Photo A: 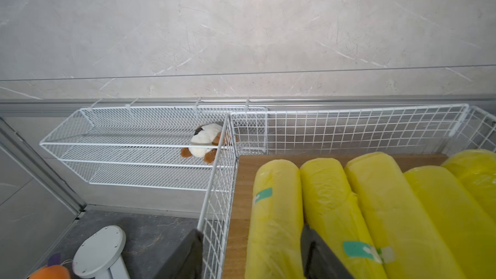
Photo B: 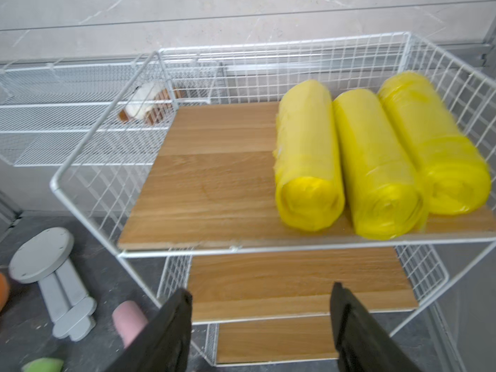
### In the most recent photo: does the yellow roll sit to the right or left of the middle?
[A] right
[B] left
A

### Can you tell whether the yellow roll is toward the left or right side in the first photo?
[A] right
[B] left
A

